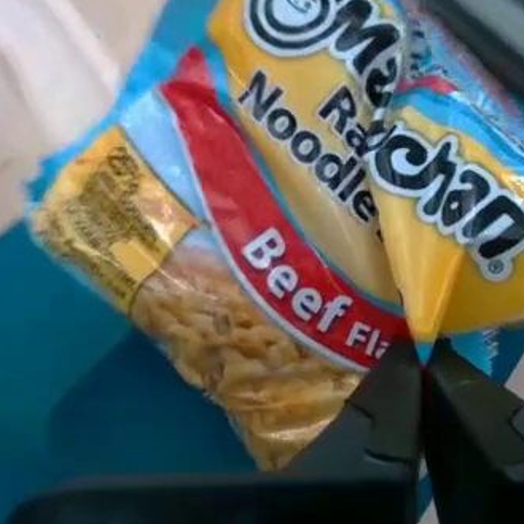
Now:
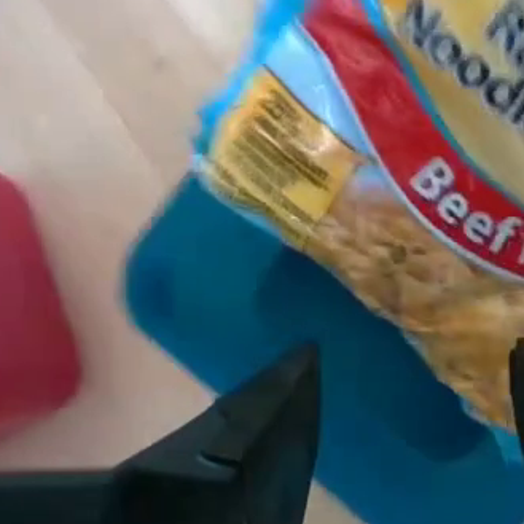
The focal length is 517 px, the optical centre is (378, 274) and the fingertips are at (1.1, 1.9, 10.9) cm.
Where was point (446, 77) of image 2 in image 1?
[282, 149]
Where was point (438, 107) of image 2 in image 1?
[274, 178]
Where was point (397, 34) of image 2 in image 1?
[240, 105]
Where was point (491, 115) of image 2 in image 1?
[322, 191]
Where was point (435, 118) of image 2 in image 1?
[271, 188]
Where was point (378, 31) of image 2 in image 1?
[224, 101]
